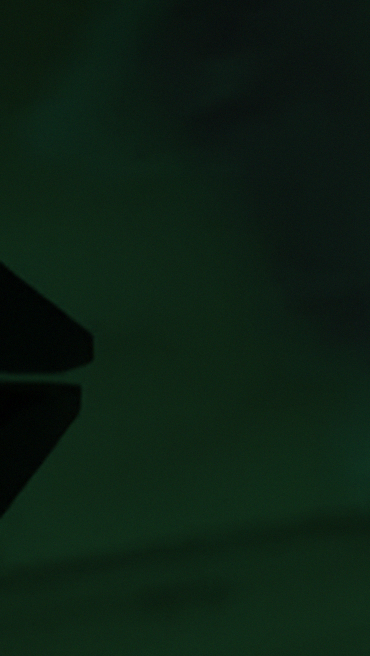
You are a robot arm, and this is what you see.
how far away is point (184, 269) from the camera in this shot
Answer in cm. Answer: Approx. 20.0cm
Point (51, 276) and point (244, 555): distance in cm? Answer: Approx. 10.1cm
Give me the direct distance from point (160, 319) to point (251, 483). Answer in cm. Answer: Approx. 5.7cm
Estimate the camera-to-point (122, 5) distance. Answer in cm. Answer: Approx. 17.5cm
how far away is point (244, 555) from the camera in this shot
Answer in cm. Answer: Approx. 23.5cm
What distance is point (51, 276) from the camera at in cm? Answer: Approx. 19.2cm
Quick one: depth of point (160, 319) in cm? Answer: Approx. 20.3cm
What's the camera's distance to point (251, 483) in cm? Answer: Approx. 22.7cm
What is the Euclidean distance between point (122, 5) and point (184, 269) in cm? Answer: Approx. 6.3cm
